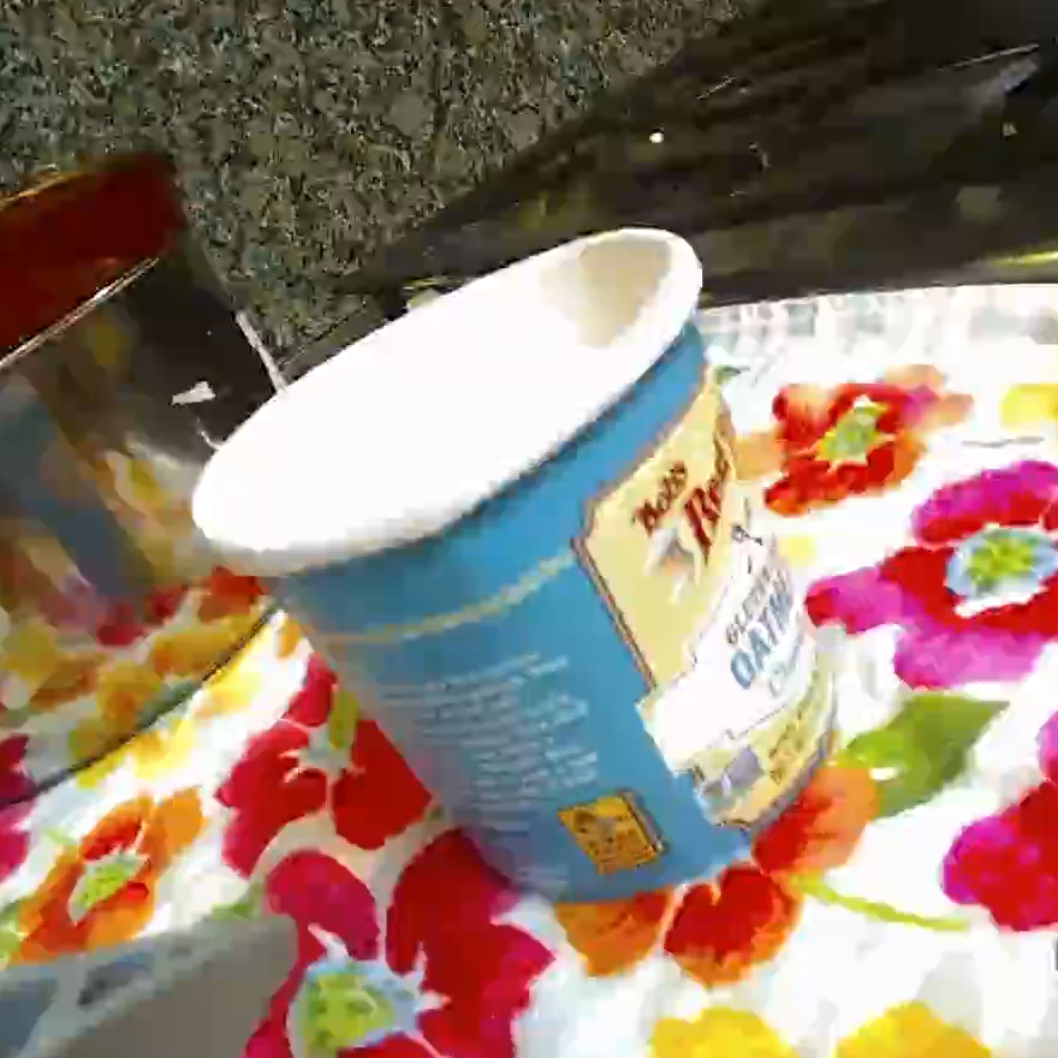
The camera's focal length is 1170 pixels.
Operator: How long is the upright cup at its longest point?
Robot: 4.4in
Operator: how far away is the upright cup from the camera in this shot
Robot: 6.0in
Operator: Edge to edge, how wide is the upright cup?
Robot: 2.7in
